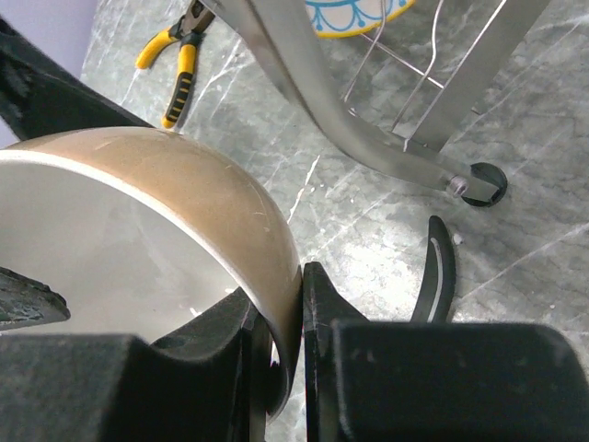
> What distance is pixel x=148, y=84 from the camera at (mm)?
About 472 millimeters.
> how far behind pixel x=230, y=308, depth-wise, is pixel x=397, y=207 (mm)?
About 150 millimeters.
> What's the depth to pixel x=324, y=242 (mm)?
About 286 millimeters.
> Checking: how far is pixel x=148, y=84 from pixel x=230, y=308 (mm)?
About 446 millimeters.
> Where along the depth axis is pixel x=566, y=162, counting from the camera (mm)?
About 185 millimeters.
> For this image, is pixel x=305, y=57 less than 40 millimeters away from the camera? (yes/no)
No.
